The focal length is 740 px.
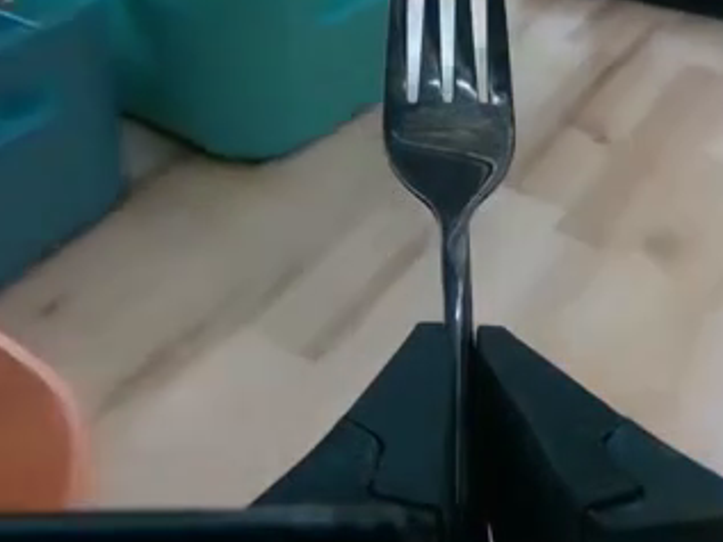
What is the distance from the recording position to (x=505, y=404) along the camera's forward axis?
81mm

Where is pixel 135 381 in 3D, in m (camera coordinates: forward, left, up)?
(0.321, 0.095, -0.046)

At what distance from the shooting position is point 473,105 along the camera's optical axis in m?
0.121

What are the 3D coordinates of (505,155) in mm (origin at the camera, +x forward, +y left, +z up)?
(117, -23, 19)

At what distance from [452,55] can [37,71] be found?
25.8cm

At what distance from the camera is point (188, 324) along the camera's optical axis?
0.344 m

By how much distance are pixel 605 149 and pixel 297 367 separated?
23.5 centimetres

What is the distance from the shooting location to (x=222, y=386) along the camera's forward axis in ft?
1.040

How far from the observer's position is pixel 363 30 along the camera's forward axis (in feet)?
1.370

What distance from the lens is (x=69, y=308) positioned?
1.165ft

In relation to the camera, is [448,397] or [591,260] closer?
[448,397]

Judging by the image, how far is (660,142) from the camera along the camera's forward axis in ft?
1.430

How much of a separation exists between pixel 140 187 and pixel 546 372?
37.1 cm

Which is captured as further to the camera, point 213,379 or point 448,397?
point 213,379

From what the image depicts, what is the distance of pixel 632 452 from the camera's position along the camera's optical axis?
6.8 centimetres

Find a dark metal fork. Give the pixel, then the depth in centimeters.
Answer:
(450, 133), 12.0 centimeters

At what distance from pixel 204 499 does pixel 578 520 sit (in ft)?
0.785
